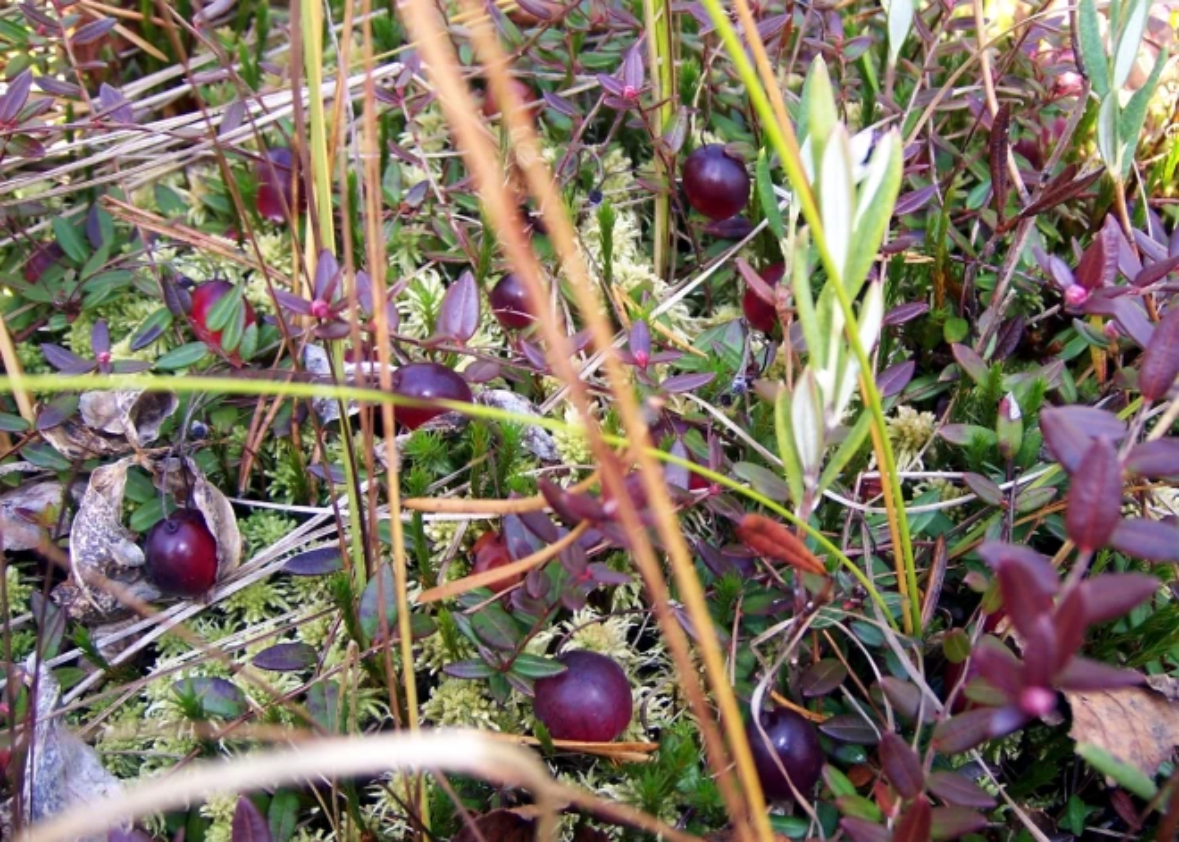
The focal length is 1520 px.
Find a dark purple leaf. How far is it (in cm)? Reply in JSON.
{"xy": [1095, 497], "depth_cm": 16.9}
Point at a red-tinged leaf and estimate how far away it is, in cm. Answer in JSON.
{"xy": [1001, 159], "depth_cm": 23.7}
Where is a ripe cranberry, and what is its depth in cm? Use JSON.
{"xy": [585, 699], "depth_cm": 20.7}
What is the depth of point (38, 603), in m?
0.226
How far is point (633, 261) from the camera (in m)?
0.271
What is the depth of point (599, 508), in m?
0.177
